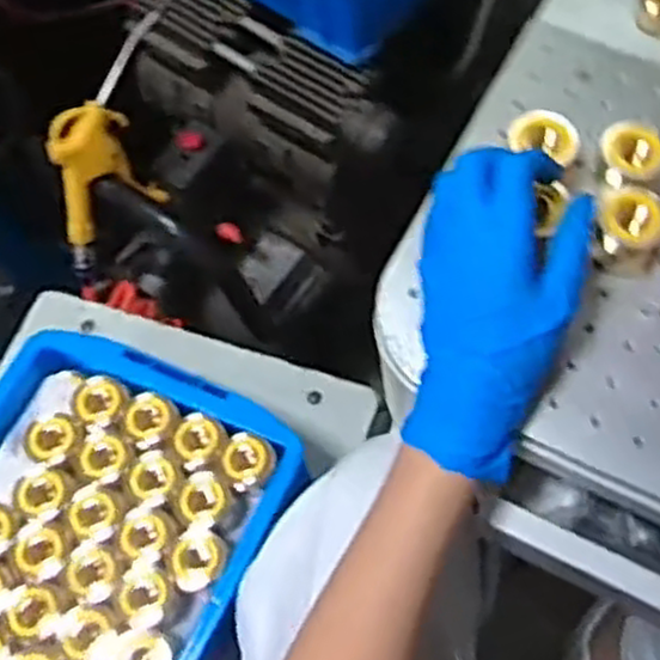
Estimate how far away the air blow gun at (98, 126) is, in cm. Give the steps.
Edge pixels: (171, 0), (82, 281)
Actual span ≈ 26.7 cm
Span in the image = sqrt((171 - 82)^2 + (281 - 0)^2) = 295 px
Focal length ≈ 880 px
Distance from the camera = focal length * actual span / span in the image = 880 * 26.7 / 295 = 79.6 cm
